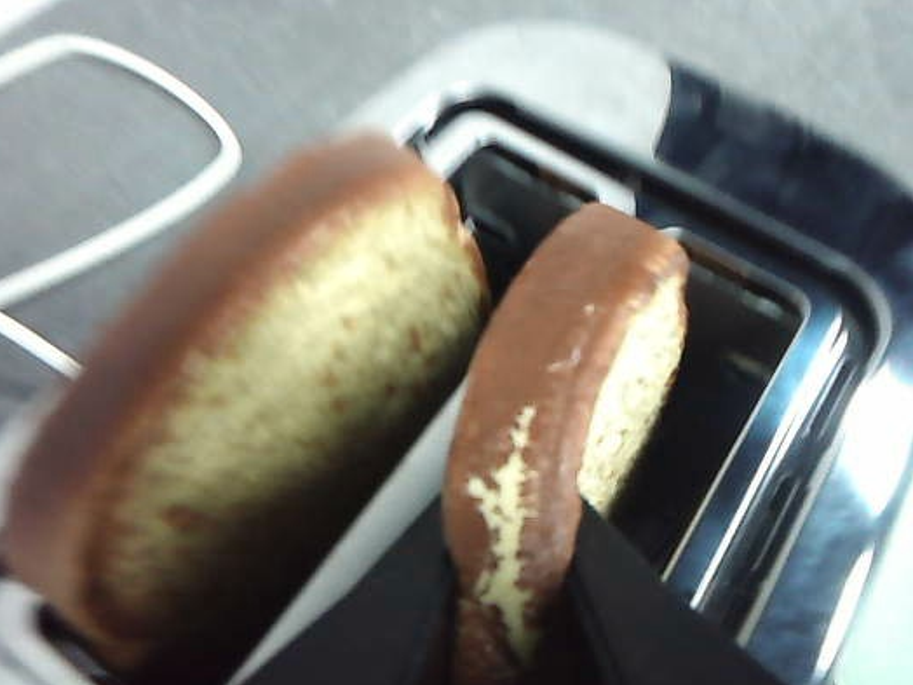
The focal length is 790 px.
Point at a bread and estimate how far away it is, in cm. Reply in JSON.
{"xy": [567, 410], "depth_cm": 8.2}
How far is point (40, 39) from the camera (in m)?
0.493
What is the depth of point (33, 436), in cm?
12.0
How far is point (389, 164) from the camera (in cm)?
14.6
